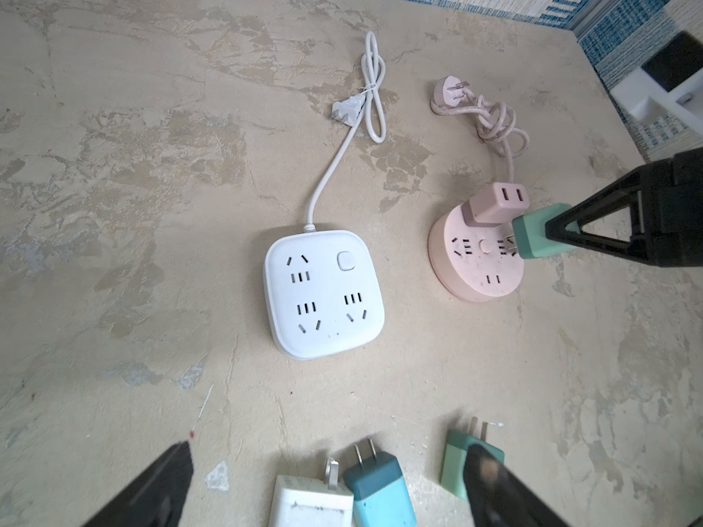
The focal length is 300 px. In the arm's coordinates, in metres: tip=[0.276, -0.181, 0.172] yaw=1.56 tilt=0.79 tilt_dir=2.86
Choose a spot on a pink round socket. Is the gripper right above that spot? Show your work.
Pink round socket: pixel (476, 271)
Spot straight below the gripper: (273, 381)
Error right in the image ≈ 0.198 m
Error up in the image ≈ 0.094 m
Image right, in the arm's axes = (cos(yaw), sin(yaw)) = (cos(1.56), sin(1.56)) = (0.011, 1.000)
Image up, in the arm's axes = (-sin(yaw), cos(yaw)) = (-1.000, 0.011)
Move = error right × image right + error up × image up = 0.198 × (0.011, 1.000) + 0.094 × (-1.000, 0.011) = (-0.092, 0.199) m
Target = tip + move = (0.276, -0.181) + (-0.092, 0.199) = (0.184, 0.018) m
Length of the move = √((-0.092)² + 0.199²) = 0.219 m
Lined up (within 0.02 m)? 0.219 ≥ 0.02, so no
